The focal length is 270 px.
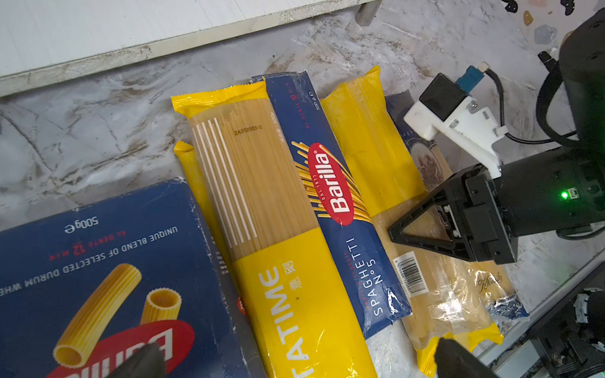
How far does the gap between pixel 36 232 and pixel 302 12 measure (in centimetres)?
30.0

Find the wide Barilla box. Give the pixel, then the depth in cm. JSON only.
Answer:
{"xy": [83, 285], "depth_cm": 16.7}

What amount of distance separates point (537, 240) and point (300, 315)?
1.179 feet

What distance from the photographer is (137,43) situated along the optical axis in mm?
239

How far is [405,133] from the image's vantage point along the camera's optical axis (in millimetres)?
336

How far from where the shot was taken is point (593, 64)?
0.484 ft

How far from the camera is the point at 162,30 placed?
0.818ft

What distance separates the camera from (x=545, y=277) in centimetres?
35.4

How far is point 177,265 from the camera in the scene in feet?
0.60

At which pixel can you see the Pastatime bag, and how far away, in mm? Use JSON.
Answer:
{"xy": [286, 285], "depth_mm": 215}

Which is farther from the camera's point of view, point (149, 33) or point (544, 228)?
point (149, 33)

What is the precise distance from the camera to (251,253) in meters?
0.22

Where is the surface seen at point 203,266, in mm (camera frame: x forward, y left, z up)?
(187, 68, -50)

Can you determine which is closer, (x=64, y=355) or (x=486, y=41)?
(x=64, y=355)

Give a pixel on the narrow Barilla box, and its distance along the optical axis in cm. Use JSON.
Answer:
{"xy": [334, 208], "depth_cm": 26.4}

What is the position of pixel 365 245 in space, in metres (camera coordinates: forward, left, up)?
(0.259, -0.059, -0.051)

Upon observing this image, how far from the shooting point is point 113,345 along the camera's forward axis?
0.16 meters

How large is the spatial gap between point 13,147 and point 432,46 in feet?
1.76

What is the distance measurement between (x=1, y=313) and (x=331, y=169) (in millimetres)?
248

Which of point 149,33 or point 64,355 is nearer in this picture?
point 64,355
